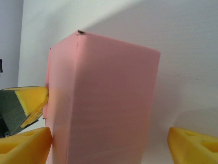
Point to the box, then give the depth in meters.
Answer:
(109,85), 0.062 meters

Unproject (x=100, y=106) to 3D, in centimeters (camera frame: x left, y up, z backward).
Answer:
(0.4, -1.1, -6.2)

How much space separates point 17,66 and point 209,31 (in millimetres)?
683

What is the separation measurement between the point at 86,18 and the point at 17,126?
16.8 cm

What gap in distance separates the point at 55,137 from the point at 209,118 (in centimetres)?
9.8

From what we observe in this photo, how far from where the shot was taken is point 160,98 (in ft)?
0.337

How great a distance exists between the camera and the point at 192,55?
0.288ft

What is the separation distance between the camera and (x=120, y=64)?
6.3 cm

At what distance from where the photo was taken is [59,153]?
7.2 cm

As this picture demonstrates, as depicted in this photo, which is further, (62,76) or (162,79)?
(162,79)

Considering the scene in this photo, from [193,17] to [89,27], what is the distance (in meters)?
0.125

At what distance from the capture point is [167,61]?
0.100m

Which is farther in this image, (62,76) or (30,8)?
(30,8)

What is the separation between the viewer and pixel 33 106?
0.558ft

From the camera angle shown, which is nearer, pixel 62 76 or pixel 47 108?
pixel 62 76

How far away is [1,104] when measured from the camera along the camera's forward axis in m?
0.165

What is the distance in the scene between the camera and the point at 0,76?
1.808ft

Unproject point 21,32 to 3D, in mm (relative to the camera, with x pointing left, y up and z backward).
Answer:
(379, 208, -562)
